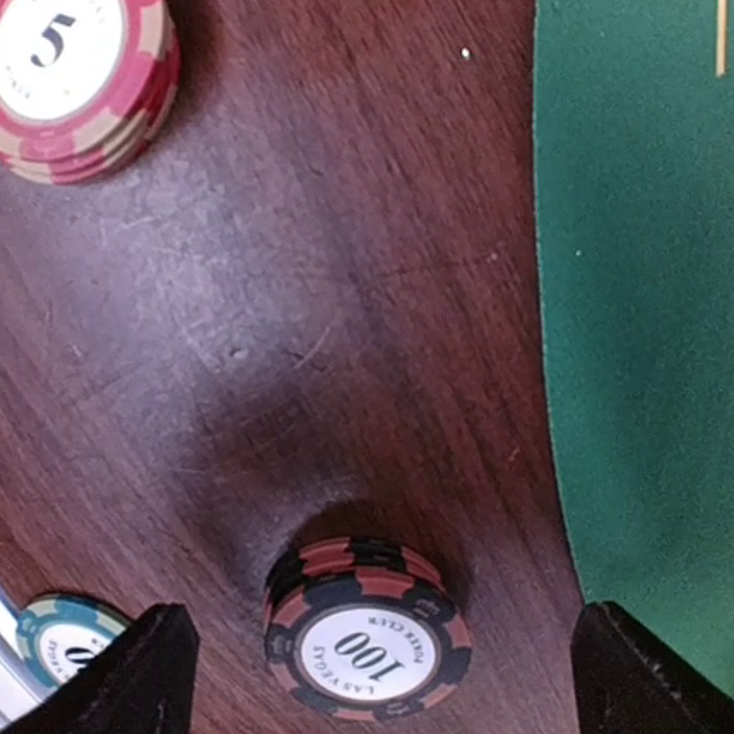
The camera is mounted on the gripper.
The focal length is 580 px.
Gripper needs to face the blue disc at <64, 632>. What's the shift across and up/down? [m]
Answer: left 0.08 m, down 0.02 m
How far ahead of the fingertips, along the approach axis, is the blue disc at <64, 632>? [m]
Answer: 0.01 m
